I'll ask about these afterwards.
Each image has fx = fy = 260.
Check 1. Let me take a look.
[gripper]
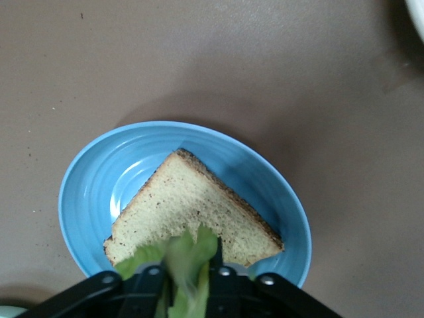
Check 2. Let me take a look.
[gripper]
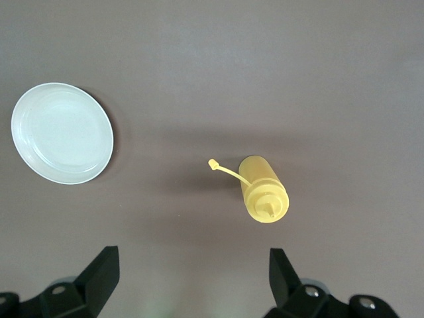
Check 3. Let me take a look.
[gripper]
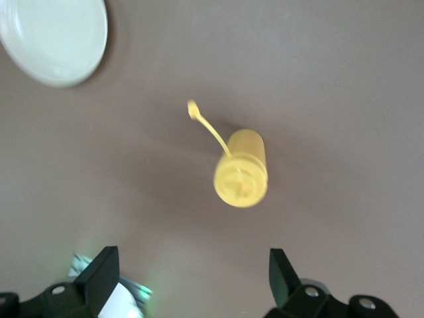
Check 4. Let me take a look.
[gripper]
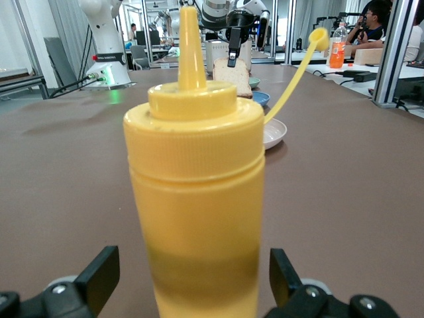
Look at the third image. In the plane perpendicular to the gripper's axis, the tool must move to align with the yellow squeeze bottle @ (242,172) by 4.4 cm right and 3.0 cm up.
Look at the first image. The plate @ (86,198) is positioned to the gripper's left.
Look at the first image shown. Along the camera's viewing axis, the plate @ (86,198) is 20.3 cm out.
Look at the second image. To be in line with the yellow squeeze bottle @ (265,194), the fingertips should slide 8.5 cm right.
